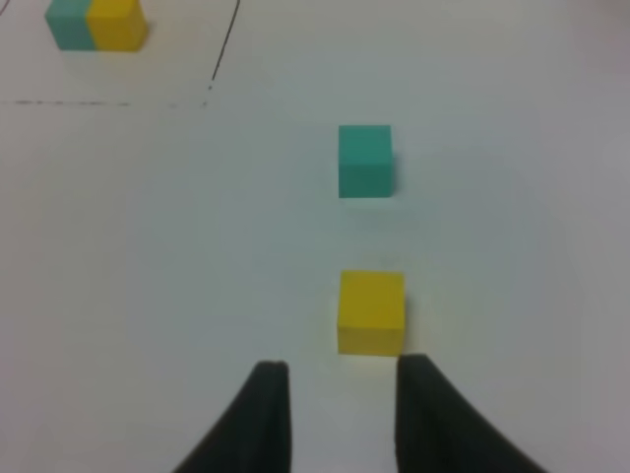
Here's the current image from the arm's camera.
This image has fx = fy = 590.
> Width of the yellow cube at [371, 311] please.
38mm
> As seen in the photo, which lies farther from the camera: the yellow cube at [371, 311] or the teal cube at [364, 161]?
The teal cube
